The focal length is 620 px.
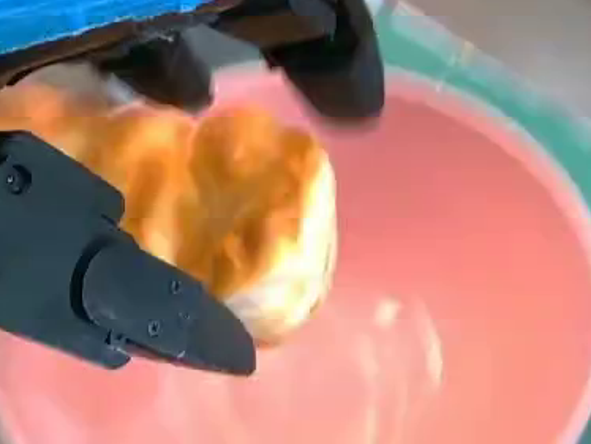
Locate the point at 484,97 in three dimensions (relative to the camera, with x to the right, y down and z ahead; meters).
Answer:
(0.119, -0.079, 0.392)

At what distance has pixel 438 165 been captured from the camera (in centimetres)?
24.2

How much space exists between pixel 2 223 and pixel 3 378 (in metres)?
0.11

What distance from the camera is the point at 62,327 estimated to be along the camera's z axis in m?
0.09

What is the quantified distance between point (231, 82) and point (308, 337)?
4.44 inches

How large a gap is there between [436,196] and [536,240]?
0.04 metres

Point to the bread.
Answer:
[212, 193]

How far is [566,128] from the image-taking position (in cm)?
37.2

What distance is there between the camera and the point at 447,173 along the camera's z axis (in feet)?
0.79

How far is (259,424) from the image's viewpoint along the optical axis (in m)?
0.25

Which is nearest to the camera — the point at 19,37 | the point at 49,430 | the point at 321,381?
the point at 19,37

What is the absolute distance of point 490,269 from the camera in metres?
0.23

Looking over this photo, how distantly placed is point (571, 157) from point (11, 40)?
35.1 centimetres

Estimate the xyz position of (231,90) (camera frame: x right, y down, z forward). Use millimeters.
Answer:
(-27, -55, 257)

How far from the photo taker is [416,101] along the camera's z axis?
0.783 ft

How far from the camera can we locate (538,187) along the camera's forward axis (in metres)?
0.21

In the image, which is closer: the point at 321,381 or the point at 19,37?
the point at 19,37
